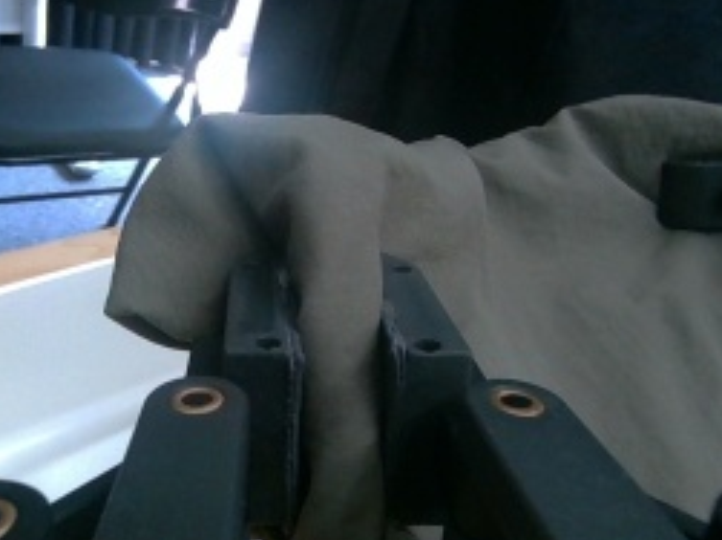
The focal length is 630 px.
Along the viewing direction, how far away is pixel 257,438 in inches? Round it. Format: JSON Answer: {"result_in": 3}
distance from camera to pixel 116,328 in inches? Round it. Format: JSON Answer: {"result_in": 12}
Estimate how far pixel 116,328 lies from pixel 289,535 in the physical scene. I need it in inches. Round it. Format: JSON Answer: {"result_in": 10}
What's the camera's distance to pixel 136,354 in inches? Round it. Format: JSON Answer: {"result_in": 13}
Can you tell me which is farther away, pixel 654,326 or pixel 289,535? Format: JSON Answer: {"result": "pixel 654,326"}
